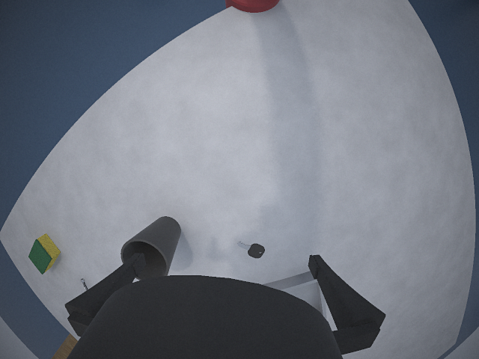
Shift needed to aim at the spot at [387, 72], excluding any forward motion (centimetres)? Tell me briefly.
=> Jog 25.2 centimeters right and 18.5 centimeters up.
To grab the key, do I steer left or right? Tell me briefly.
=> Right, judging by the image.
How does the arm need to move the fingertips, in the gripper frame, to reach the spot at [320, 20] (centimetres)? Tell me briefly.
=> That's 13.3 centimeters right, 25.7 centimeters up and 20.7 centimeters forward.
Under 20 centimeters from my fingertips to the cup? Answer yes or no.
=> Yes.
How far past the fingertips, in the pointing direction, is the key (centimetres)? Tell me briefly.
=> 20.1 centimeters in the pointing direction.
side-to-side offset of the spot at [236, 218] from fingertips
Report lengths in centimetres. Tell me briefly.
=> Approximately 0.3 centimeters right.
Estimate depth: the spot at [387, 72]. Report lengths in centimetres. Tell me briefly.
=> 28.0 centimeters, roughly.
